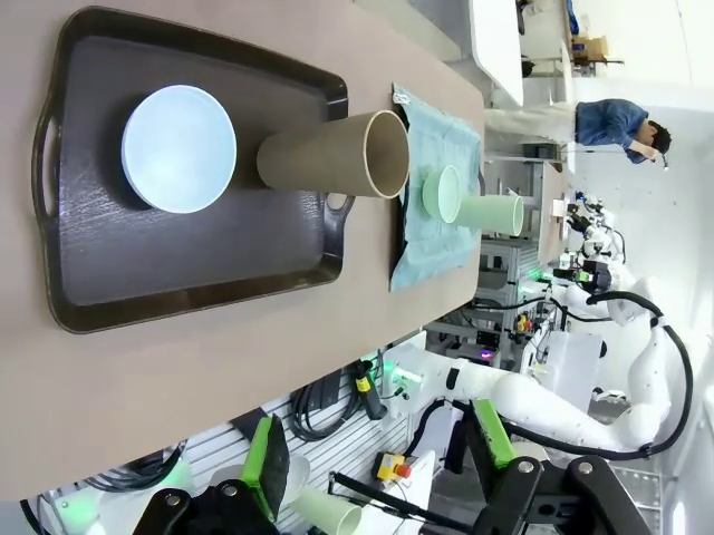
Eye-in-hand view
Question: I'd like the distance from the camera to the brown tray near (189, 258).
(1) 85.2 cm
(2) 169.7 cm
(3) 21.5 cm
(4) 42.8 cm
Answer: 4

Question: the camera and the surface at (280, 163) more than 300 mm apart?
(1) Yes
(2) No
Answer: 1

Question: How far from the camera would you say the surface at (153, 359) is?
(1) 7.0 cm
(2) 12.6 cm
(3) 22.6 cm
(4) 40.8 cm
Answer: 4

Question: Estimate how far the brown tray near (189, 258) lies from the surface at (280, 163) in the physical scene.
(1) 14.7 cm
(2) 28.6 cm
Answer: 1

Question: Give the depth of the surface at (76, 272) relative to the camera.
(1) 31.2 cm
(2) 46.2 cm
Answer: 1

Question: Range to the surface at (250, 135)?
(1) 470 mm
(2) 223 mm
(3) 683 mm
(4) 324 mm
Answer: 1

